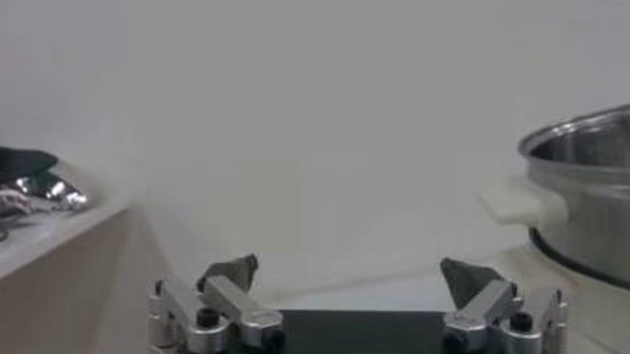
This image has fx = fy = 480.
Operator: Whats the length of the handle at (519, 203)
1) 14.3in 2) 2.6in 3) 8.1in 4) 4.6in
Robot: 2
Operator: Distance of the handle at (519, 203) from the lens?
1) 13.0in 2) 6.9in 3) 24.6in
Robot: 1
